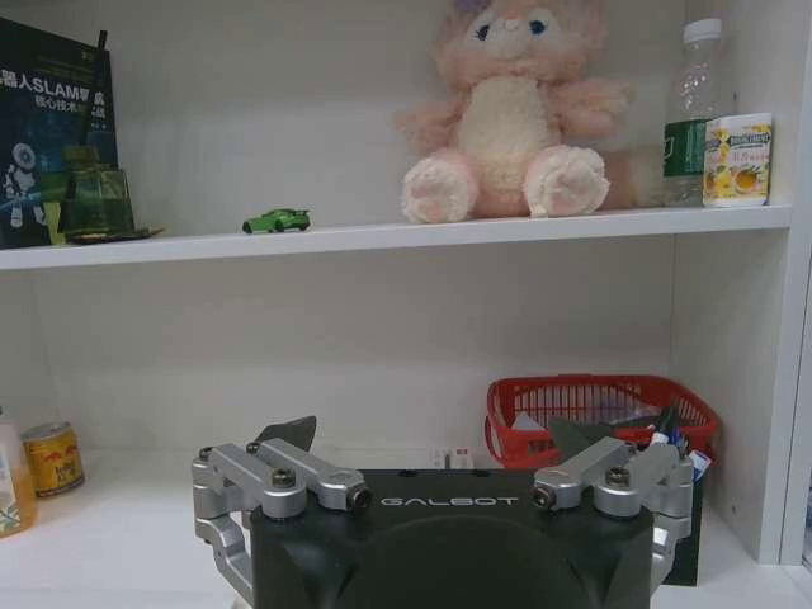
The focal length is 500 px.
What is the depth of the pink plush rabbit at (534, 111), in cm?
53.9
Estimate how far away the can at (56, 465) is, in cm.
69.7
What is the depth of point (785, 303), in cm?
43.4
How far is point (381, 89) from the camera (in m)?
0.660
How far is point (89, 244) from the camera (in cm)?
54.8
